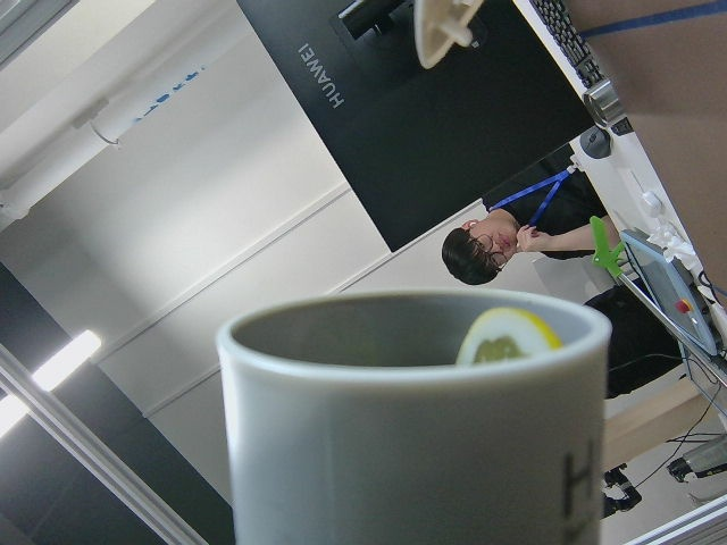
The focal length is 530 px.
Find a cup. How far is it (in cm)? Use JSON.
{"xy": [367, 442], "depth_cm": 8.6}
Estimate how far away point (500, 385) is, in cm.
8.7
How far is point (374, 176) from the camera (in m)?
0.740
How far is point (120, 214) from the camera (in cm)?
267.5
